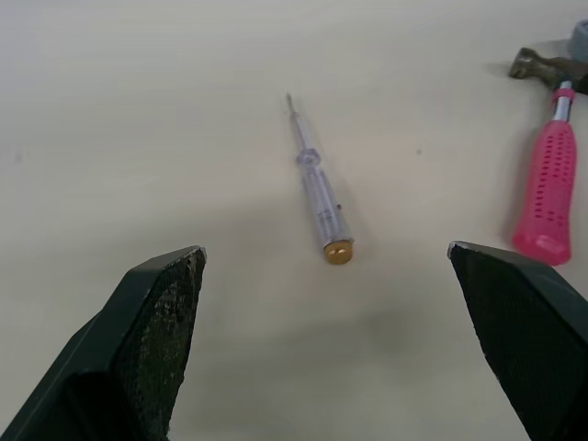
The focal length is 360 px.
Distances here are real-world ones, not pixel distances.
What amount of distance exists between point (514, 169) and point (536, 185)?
0.047ft

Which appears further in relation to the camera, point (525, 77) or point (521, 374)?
point (525, 77)

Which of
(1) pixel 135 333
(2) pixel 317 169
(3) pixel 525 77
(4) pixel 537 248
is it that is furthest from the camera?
(3) pixel 525 77

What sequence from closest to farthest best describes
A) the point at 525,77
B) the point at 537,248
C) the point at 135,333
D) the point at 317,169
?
the point at 135,333, the point at 537,248, the point at 317,169, the point at 525,77

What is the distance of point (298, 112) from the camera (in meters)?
0.199

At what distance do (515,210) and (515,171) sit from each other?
0.081 ft

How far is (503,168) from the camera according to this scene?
17.4cm

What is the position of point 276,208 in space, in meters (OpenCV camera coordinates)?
(-0.009, -0.006, 0.160)

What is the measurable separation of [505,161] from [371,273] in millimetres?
96

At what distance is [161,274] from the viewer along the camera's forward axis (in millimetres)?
73

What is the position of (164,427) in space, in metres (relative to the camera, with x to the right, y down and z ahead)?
(-0.026, 0.041, 0.071)

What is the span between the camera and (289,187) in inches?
6.56

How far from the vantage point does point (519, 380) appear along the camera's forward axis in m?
0.071

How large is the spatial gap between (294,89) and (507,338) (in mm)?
176

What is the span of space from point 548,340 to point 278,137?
149 millimetres

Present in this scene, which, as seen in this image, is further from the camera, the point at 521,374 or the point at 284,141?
the point at 284,141

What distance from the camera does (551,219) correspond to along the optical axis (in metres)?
0.149

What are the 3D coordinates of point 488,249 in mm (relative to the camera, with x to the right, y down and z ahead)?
(48, 7, 89)

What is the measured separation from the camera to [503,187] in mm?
166

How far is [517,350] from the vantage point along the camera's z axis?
0.236ft

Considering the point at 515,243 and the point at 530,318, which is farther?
the point at 515,243

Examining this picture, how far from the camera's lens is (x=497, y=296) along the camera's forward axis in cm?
7.9

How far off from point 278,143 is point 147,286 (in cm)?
12.7
